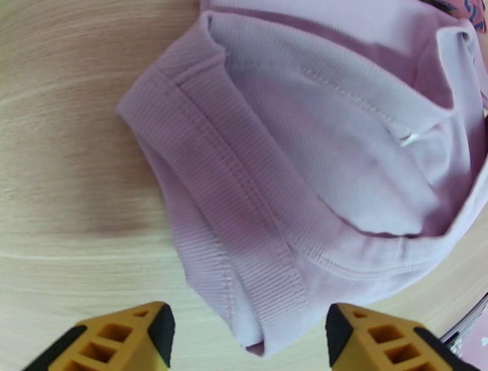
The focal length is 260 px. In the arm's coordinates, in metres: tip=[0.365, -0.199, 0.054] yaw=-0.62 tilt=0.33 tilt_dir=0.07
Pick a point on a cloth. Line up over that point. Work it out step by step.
Cloth: at (310, 136)
Going straight down, the gripper lands at: (229, 261)
Error right in the image ~ 0.035 m
Error up in the image ~ 0.064 m
Image right, in the arm's axes = (cos(yaw), sin(yaw)) = (cos(-0.62), sin(-0.62)) = (0.814, -0.581)
Image up, in the arm's axes = (-sin(yaw), cos(yaw)) = (0.581, 0.814)
Move = error right * image right + error up * image up = 0.035 * (0.814, -0.581) + 0.064 * (0.581, 0.814) = (0.066, 0.032) m
New position = tip + move = (0.365, -0.199) + (0.066, 0.032) = (0.431, -0.167) m
Distance to move = sqrt(0.066**2 + 0.032**2) = 0.073 m
Already lined up (within 0.02 m)? 0.073 >= 0.02, so no
